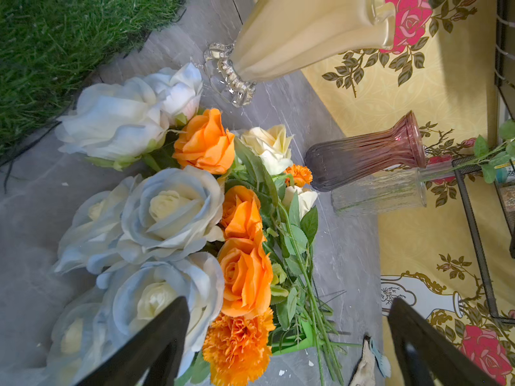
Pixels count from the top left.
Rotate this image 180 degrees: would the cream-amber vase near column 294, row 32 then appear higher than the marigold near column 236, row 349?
No
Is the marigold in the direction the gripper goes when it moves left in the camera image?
Yes
